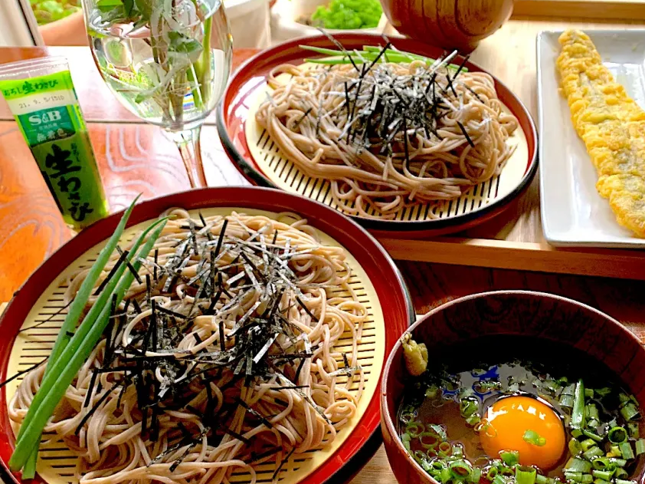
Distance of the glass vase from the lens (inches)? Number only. 24.0
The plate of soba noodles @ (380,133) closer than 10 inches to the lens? nope
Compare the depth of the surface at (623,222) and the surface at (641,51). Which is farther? surface at (641,51)
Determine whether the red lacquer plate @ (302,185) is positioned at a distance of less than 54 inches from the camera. yep
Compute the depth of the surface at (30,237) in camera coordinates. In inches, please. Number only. 28.1
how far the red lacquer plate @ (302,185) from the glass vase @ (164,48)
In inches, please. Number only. 5.6
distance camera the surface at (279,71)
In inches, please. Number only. 31.7
